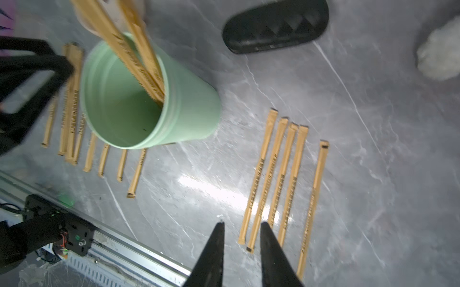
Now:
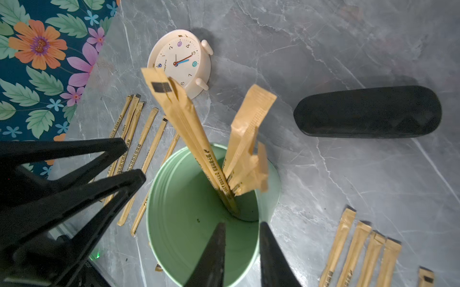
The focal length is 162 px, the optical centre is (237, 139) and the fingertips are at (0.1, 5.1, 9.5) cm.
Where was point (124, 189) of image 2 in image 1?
[52, 73]
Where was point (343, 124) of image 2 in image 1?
[259, 35]
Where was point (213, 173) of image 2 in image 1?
[137, 70]
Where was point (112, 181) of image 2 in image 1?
[33, 60]
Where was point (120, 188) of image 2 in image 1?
[46, 69]
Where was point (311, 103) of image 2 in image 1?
[233, 21]
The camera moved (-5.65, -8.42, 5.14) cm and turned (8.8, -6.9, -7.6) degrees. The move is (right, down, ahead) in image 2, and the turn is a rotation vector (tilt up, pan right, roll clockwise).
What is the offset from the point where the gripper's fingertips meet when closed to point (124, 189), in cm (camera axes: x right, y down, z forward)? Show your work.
Same point in image 1: (52, 73)
Lens distortion: small
With the camera's turn undone = (52, 73) rotated by (-8.8, 6.9, 7.6) degrees = (106, 87)
Parallax in y = 87 − 189 = -102 px
Pixels from centre = 87 − 139 = -52 px
Depth = (focal length × move down − pixels from centre × move ahead) / parallax = (162 × (-8.42) − (-52) × 5.14) / (-102) = (-1364.04 − (-267.28)) / (-102) = -1096.76 / (-102) = 10.8 cm
Right of the camera ≈ -7.6 cm
Down from the camera ≈ 3.1 cm
Offset = (right, down, depth) − fingertips = (-7.6, 3.1, 10.8) − (0.1, 5.1, 9.5) = (-7.7, -2.0, 1.3) cm
Between the fingers? no
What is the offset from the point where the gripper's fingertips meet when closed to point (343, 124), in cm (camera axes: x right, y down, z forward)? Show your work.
Same point in image 1: (259, 35)
Lens distortion: small
With the camera's turn undone = (259, 35) rotated by (-8.8, 6.9, 7.6) degrees = (288, 70)
Parallax in x = 288 − 343 = -55 px
Pixels from centre = 288 − 237 = 51 px
Depth = (focal length × move right − pixels from centre × move ahead) / parallax = (162 × (-5.65) − 51 × 5.14) / (-55) = (-915.3 − 262.14) / (-55) = -1177.44 / (-55) = 21.4 cm
Right of the camera ≈ 14.1 cm
Down from the camera ≈ -1.8 cm
Offset = (right, down, depth) − fingertips = (14.1, -1.8, 21.4) − (0.1, 5.1, 9.5) = (14.0, -6.9, 11.9) cm
Between the fingers? no
